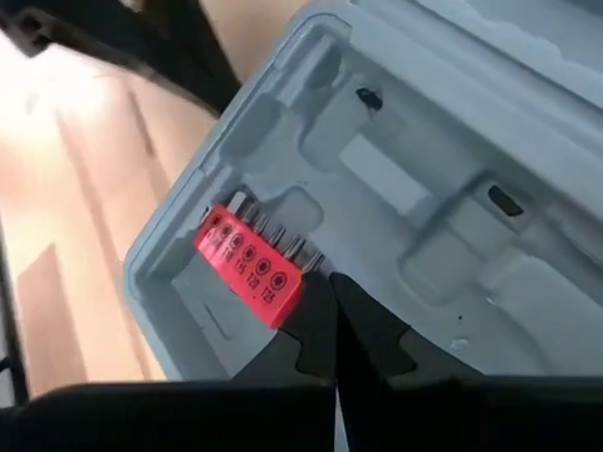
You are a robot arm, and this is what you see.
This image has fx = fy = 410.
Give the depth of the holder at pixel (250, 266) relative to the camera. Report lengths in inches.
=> Estimated at 4.9 inches.
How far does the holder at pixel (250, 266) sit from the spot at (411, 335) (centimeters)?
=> About 6.3 centimeters apart.
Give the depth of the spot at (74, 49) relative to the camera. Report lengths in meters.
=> Approximately 0.127 meters.
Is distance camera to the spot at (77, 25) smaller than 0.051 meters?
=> No
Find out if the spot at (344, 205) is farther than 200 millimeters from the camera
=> No
